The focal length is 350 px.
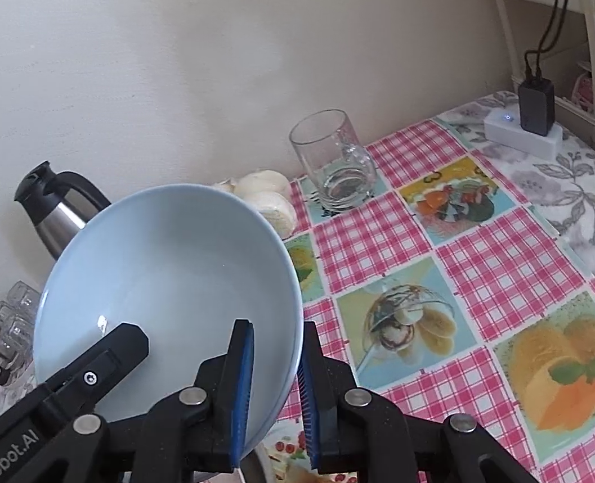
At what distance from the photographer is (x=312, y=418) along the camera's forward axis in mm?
76

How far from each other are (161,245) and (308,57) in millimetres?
442

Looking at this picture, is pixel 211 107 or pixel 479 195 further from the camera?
pixel 211 107

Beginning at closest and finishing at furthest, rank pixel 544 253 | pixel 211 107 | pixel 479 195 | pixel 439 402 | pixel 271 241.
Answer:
1. pixel 271 241
2. pixel 439 402
3. pixel 544 253
4. pixel 479 195
5. pixel 211 107

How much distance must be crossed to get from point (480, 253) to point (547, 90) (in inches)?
8.62

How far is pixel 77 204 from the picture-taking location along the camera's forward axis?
436mm

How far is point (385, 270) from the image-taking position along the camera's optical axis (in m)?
0.364

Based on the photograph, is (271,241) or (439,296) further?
(439,296)

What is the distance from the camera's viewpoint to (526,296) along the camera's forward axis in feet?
0.883

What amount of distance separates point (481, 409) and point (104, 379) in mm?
265

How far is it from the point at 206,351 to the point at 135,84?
484mm

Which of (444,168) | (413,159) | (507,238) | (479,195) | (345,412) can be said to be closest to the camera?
(345,412)

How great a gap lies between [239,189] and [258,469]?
0.358 meters

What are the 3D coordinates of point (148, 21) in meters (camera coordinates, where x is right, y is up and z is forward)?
(-0.213, 0.327, 0.399)

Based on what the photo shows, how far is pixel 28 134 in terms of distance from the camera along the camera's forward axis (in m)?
0.458

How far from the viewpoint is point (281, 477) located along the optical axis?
256mm

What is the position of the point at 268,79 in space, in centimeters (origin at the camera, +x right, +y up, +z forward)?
(-4.2, 25.1, 49.1)

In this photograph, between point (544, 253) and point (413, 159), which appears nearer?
point (544, 253)

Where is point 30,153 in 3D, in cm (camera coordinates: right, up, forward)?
(-48.8, 16.4, 48.2)

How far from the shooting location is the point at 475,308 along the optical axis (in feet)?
0.950

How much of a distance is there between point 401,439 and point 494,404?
0.230 meters

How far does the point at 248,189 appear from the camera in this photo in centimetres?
46.1

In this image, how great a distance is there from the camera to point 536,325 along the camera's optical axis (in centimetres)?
24.6
